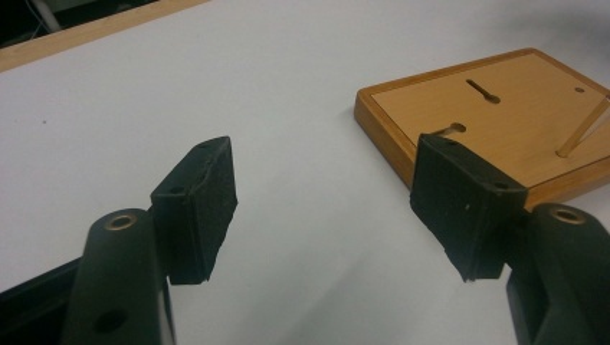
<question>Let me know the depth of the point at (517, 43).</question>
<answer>Roughly 31 cm.</answer>
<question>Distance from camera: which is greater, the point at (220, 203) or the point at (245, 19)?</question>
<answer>The point at (245, 19).</answer>
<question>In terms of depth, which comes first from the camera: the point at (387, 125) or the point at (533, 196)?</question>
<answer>The point at (533, 196).</answer>
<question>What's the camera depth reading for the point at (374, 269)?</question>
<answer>Roughly 16 cm.</answer>
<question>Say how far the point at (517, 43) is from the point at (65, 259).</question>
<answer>Roughly 41 cm.</answer>
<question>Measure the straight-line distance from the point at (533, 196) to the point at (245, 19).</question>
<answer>Roughly 31 cm.</answer>
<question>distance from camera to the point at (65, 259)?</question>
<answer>Roughly 16 cm.</answer>
